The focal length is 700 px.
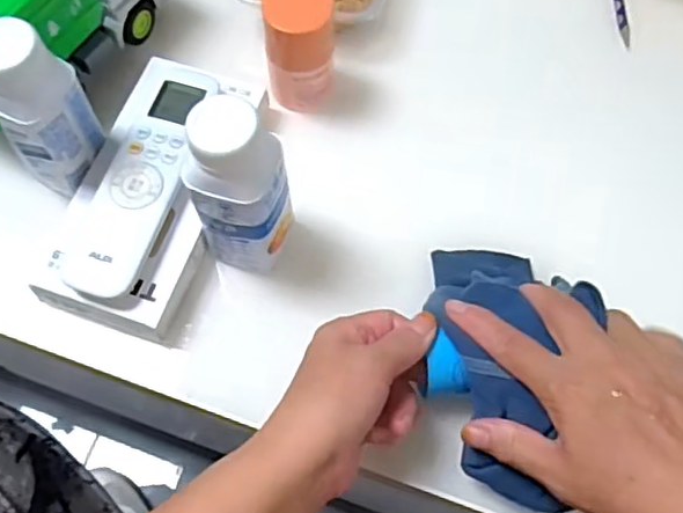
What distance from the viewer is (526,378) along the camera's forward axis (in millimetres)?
363

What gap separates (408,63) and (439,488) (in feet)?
1.086

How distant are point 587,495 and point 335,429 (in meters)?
0.118

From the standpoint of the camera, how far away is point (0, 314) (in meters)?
0.512

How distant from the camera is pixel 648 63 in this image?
545 millimetres

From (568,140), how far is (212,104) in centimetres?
31.5

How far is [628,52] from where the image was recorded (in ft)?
1.798

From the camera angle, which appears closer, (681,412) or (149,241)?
(681,412)

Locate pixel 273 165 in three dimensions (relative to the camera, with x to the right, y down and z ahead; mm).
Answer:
(-38, -51, 384)

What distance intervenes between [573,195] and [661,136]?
0.245 feet

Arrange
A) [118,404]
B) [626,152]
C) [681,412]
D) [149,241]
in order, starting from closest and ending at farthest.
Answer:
[681,412] → [149,241] → [626,152] → [118,404]

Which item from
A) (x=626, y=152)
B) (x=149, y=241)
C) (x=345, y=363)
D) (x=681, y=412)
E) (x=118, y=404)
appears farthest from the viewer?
(x=118, y=404)

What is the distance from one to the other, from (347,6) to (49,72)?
23.2 centimetres

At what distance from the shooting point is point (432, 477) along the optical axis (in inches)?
16.39

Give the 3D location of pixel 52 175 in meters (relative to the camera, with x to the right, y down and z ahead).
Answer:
(-0.194, -0.054, 0.456)

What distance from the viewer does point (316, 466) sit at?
0.333 metres

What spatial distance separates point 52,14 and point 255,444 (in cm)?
30.5

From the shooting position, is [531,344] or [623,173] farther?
[623,173]

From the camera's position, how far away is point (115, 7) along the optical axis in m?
0.489

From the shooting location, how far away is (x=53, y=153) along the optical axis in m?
0.427

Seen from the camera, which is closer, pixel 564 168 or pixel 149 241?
pixel 149 241

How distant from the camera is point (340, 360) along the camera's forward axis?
14.26 inches

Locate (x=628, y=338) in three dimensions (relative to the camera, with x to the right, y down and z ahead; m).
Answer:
(0.145, 0.041, 0.364)
